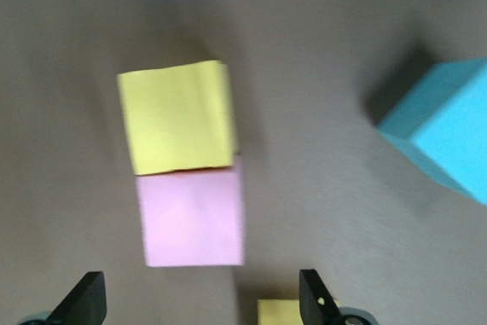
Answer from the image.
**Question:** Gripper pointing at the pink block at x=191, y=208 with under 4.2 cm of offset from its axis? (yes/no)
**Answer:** yes

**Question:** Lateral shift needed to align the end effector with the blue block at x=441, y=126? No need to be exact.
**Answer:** right: 13 cm

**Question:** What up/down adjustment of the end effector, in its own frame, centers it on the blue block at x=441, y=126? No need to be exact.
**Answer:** up: 7 cm

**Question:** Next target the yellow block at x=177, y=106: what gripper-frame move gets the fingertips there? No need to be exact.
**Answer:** left: 2 cm, then up: 8 cm, then forward: 4 cm

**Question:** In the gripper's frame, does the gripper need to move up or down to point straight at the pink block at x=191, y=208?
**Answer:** up

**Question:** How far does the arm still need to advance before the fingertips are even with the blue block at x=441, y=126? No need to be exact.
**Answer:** ~2 cm

